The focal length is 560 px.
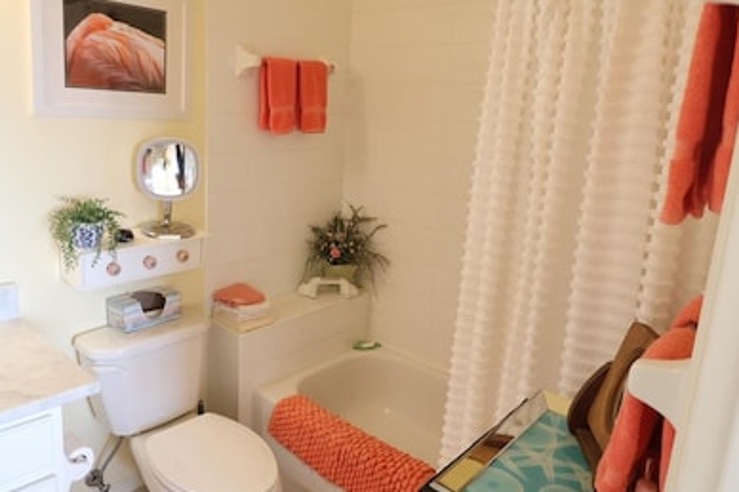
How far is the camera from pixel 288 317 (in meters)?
2.36

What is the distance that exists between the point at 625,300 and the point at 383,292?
137 centimetres

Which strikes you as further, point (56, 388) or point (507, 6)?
point (507, 6)

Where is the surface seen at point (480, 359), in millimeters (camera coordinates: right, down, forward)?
(312, 327, 1708)

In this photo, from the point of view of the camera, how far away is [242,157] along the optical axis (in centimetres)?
223

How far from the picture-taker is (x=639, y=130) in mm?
1428

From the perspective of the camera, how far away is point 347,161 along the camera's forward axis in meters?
2.76

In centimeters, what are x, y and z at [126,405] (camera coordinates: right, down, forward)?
(-81, 53, 180)

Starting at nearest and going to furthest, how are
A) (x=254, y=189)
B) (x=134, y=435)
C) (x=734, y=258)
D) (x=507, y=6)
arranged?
(x=734, y=258) < (x=507, y=6) < (x=134, y=435) < (x=254, y=189)

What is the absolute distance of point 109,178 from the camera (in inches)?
71.2

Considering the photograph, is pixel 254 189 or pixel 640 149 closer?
pixel 640 149

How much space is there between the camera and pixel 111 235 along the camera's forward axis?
1.73 metres

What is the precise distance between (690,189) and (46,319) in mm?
1767

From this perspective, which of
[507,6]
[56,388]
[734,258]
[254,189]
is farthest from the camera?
[254,189]

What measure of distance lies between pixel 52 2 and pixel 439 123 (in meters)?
1.54

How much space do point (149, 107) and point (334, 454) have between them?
136 centimetres

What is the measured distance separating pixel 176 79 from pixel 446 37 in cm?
113

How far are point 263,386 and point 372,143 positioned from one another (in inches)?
47.6

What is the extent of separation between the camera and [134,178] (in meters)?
1.87

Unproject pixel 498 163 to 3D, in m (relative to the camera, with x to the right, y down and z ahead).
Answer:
(0.34, -0.23, 1.61)

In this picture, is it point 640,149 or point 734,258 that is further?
point 640,149

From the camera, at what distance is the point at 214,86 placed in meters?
2.07

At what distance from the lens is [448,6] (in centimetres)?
235
